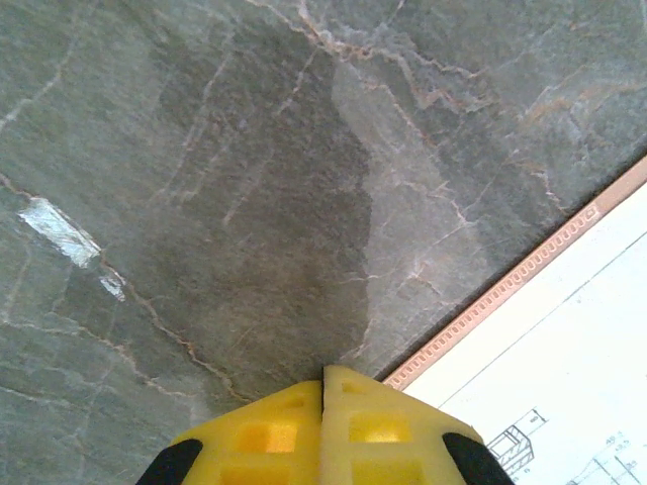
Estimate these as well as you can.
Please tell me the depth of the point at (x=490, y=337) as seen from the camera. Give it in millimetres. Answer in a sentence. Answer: Relative to the camera, the point at (x=490, y=337) sits at a depth of 96 millimeters.
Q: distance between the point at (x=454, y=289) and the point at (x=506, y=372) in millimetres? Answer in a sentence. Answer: The distance of the point at (x=454, y=289) from the point at (x=506, y=372) is about 30 millimeters.
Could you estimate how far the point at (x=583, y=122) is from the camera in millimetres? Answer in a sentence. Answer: The point at (x=583, y=122) has a depth from the camera of 81 millimeters.
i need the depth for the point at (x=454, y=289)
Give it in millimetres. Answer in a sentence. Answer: From the viewpoint of this photo, the point at (x=454, y=289) is 90 millimeters away.
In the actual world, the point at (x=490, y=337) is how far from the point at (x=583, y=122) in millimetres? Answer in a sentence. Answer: Between the point at (x=490, y=337) and the point at (x=583, y=122), the distance is 52 millimeters.
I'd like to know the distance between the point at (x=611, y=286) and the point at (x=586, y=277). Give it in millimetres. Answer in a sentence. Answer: Between the point at (x=611, y=286) and the point at (x=586, y=277), the distance is 8 millimeters.
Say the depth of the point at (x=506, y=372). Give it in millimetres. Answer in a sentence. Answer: In camera coordinates, the point at (x=506, y=372) has a depth of 100 millimeters.
